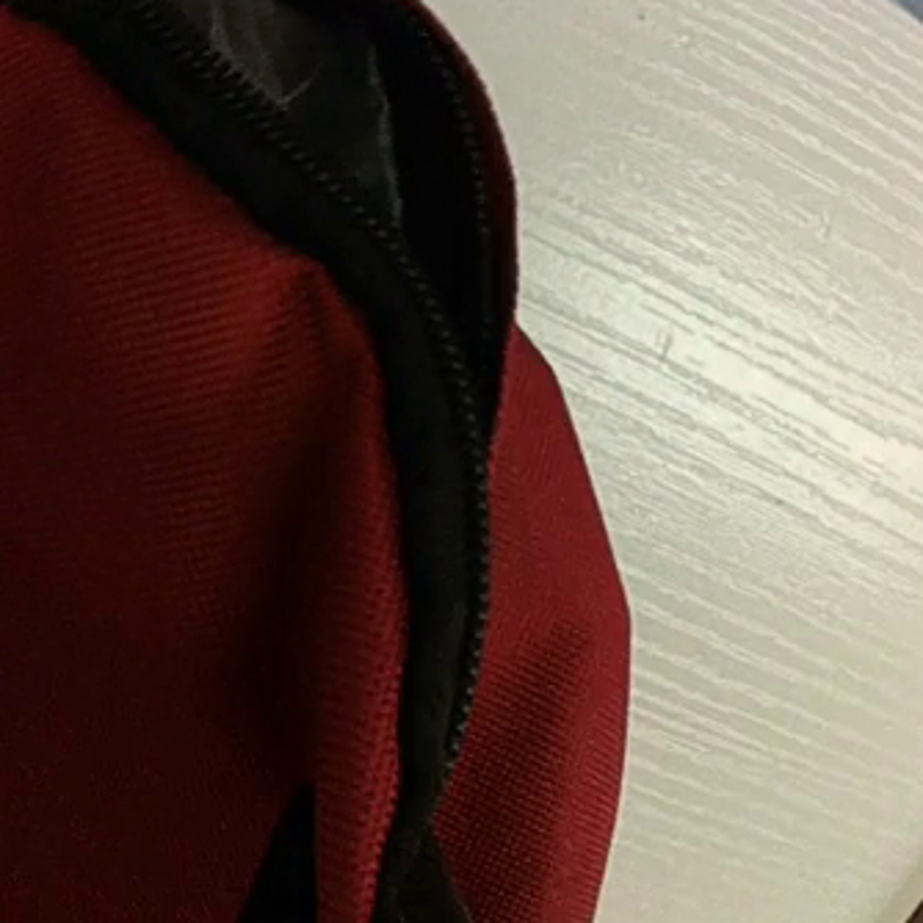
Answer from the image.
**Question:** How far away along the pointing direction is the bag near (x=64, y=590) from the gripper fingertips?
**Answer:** 2.4 centimetres

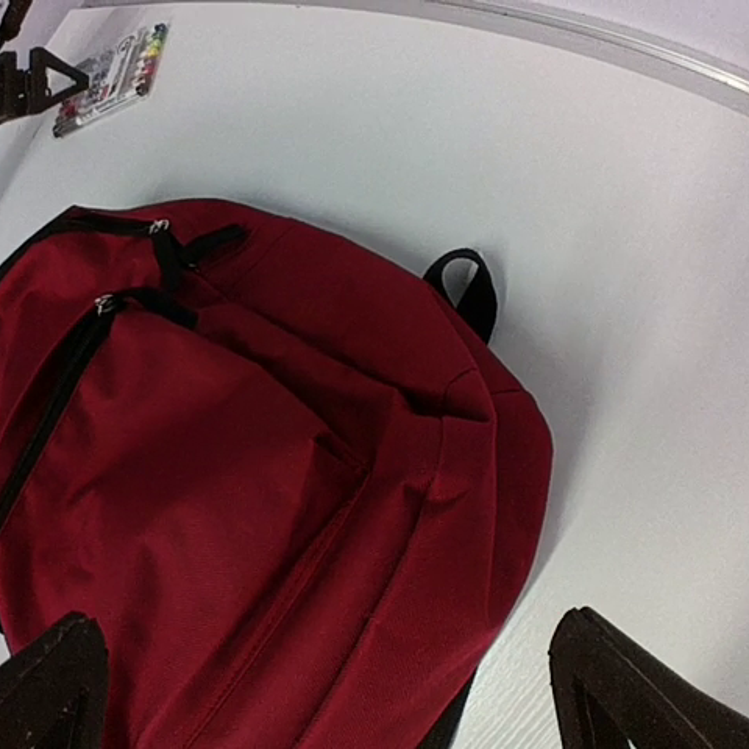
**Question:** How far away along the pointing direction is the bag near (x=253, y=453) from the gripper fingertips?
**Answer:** 9.2 centimetres

